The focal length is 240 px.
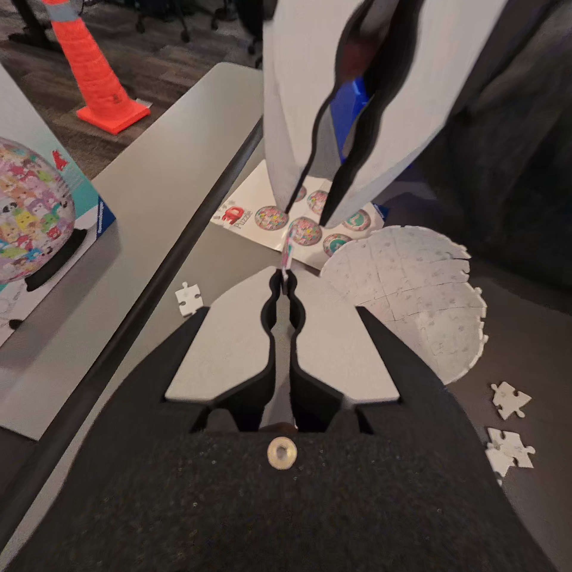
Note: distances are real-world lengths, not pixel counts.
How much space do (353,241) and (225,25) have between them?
3243 millimetres

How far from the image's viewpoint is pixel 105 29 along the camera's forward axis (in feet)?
6.647

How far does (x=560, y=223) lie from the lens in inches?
9.51

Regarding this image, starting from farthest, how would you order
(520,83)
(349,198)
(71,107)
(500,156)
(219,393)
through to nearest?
(71,107) → (500,156) → (520,83) → (349,198) → (219,393)

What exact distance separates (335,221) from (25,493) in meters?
0.293

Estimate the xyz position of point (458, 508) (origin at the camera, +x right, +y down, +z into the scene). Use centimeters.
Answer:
(3.0, 3.9, 4.2)

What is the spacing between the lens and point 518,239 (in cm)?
27.3

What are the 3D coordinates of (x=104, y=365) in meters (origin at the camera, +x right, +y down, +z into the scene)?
(-0.170, 0.075, 0.225)

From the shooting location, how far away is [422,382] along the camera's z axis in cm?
6.7

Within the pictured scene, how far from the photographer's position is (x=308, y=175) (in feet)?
1.226

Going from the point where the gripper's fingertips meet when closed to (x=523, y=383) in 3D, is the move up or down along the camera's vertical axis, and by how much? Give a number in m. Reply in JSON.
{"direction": "down", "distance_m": 0.110}

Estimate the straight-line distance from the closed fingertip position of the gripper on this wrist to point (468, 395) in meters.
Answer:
0.236

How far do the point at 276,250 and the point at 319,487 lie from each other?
27.1 centimetres

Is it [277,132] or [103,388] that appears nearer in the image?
[277,132]

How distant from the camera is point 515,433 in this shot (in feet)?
0.728

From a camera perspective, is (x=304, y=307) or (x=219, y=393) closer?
(x=219, y=393)

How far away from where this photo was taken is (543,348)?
267 millimetres

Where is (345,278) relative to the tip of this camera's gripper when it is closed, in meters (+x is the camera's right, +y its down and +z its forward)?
(0.063, 0.002, 0.104)

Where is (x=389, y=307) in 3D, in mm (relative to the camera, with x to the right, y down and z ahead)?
(111, 23, 258)

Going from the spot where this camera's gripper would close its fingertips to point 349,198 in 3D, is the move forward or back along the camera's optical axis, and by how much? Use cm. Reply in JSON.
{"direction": "back", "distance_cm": 5.2}

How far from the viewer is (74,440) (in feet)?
0.646

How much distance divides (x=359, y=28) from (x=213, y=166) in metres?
0.304

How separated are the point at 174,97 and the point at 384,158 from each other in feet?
6.982

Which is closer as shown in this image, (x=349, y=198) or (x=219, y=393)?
(x=219, y=393)

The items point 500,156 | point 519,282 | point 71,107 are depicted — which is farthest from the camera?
point 71,107

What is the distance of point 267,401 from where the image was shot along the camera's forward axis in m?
0.075

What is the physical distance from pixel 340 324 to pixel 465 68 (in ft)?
0.309
